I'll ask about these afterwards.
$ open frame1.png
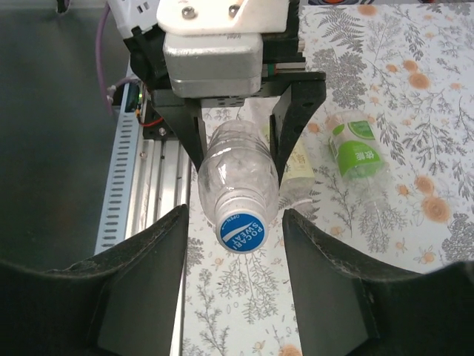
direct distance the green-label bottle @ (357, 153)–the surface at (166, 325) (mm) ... 383
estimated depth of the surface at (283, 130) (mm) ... 216
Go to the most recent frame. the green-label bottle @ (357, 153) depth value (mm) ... 423
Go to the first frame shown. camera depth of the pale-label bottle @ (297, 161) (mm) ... 420
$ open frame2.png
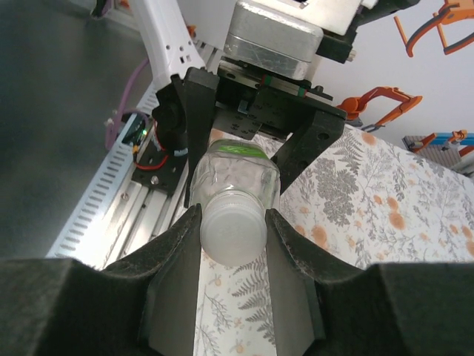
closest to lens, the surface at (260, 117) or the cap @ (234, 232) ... cap @ (234, 232)
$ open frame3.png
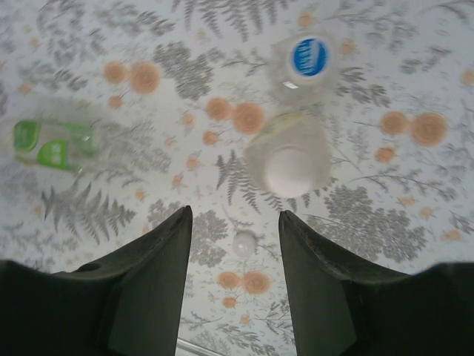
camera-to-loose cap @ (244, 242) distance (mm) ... 415
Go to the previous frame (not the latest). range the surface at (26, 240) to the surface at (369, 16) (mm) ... 438
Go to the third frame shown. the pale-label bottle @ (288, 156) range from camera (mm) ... 162
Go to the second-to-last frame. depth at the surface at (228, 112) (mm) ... 229
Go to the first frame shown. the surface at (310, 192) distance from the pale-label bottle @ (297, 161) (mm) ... 66
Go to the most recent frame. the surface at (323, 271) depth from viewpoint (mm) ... 73
